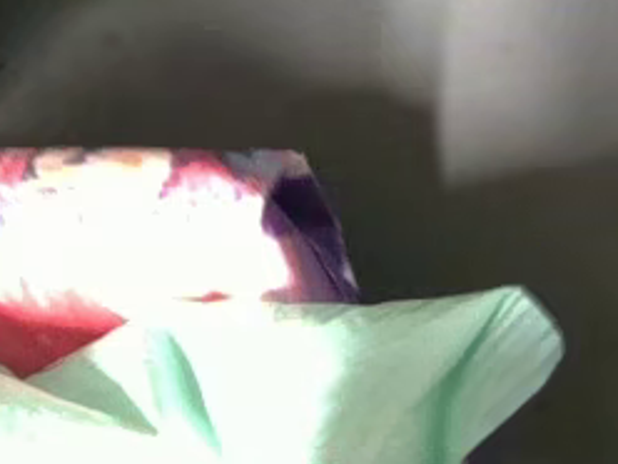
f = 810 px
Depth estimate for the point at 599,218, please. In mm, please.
137mm.
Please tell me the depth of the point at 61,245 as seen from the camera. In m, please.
0.120m.
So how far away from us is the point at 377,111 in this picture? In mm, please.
146mm.
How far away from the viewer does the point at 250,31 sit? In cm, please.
15.1cm.
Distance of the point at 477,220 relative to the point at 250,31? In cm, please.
5.4cm.
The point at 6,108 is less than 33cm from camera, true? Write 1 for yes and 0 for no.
1
